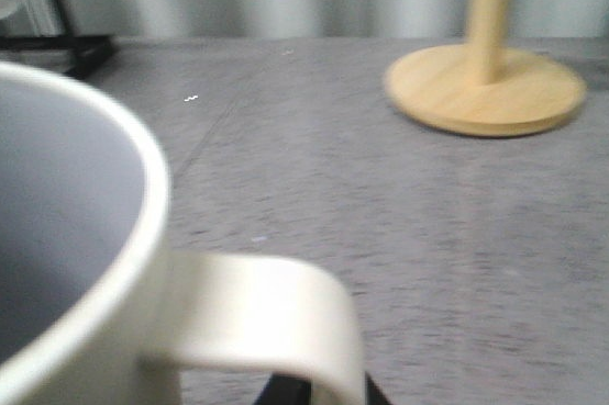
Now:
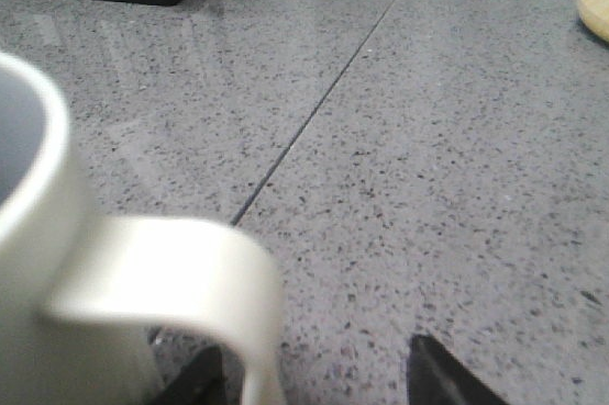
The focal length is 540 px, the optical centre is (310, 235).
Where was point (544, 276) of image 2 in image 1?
hidden
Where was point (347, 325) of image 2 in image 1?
hidden
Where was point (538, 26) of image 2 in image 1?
[358, 105]
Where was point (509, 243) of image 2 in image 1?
hidden
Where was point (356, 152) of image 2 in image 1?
[189, 232]
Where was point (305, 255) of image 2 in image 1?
hidden
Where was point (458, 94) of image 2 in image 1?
[283, 172]
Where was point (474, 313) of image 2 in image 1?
hidden
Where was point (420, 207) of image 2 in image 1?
hidden
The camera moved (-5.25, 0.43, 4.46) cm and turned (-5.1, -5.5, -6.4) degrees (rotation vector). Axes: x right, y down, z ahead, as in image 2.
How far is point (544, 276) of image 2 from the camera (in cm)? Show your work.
Same point in image 1: hidden, so can't triangulate
Estimated depth ≈ 17.6 cm
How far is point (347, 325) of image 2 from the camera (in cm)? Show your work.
Same point in image 1: hidden, so can't triangulate
Estimated depth ≈ 16.3 cm
